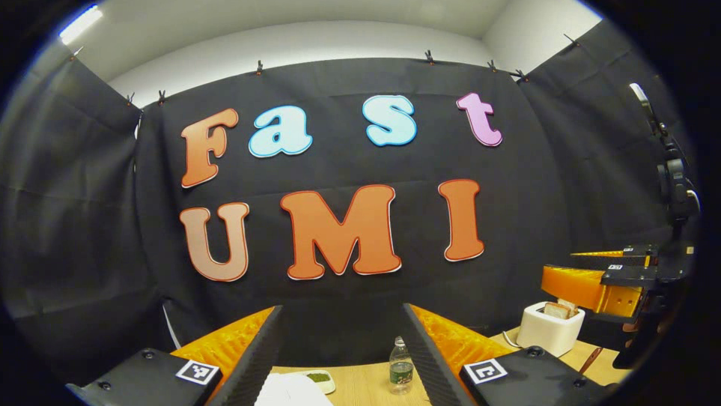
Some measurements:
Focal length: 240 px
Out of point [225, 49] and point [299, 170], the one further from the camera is point [225, 49].
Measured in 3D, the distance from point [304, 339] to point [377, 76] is 111 centimeters.
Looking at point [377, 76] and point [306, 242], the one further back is point [377, 76].
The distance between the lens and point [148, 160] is 80 centimeters.
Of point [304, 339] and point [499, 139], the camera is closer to point [304, 339].
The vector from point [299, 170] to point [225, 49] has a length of 113 centimeters.
